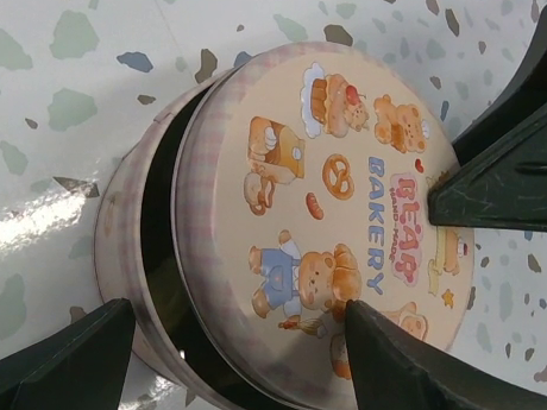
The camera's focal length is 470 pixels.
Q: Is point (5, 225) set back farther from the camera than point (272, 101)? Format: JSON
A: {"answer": true}
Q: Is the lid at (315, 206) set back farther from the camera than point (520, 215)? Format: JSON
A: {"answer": false}
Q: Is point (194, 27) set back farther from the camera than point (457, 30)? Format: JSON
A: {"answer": false}
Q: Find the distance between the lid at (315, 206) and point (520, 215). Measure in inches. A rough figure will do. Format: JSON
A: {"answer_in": 3}
